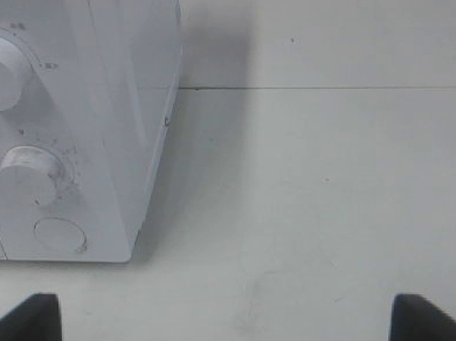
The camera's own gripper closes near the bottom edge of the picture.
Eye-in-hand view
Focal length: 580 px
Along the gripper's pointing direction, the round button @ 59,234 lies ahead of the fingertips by 26.9 centimeters.
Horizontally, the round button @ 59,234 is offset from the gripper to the left.
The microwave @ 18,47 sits 23.7 centimeters from the gripper's fingertips.
